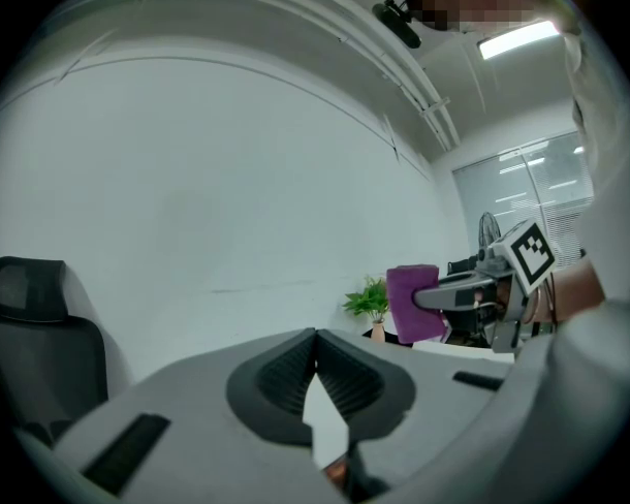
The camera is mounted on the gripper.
Input: In this picture, how far from the camera is the plain white wall seen at (194, 193)? Reply in plain English.
Output: The camera is 0.378 m from the plain white wall seen at (194, 193).
Input: Point (388, 122) is how far from the camera? Reply in plain English.
Output: 1.259 m from the camera.
Input: how far point (385, 143) from point (294, 374)
Reply in plain English.
Output: Just about 1.596 m.
Input: Work out how far point (385, 143) is from the camera's viewpoint. Reply in plain English.
Output: Roughly 1.125 m.
